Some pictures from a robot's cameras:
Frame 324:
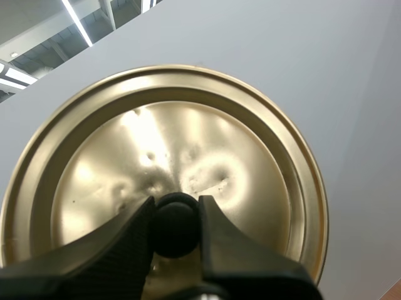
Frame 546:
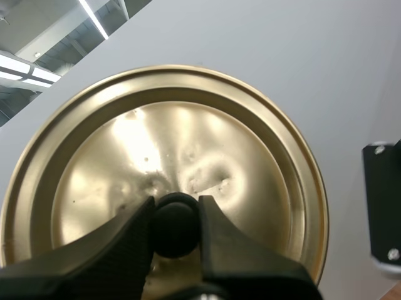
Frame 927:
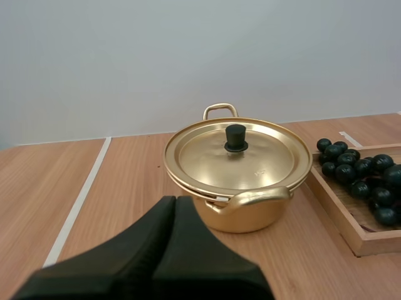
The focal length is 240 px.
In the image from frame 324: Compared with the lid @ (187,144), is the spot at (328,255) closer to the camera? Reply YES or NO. NO.
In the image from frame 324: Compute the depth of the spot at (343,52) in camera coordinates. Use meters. About 0.469 m.
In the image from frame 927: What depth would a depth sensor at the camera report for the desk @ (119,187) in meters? About 0.358 m.
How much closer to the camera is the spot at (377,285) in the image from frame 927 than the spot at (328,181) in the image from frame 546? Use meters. 0.269 m.
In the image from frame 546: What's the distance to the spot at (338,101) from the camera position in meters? About 0.461 m.
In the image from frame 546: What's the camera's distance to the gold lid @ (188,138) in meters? About 0.159 m.
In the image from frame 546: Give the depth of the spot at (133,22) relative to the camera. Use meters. About 0.368 m.
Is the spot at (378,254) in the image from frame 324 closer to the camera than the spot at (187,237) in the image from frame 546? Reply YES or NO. NO.
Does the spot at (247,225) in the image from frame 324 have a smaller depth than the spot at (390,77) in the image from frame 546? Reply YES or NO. YES.
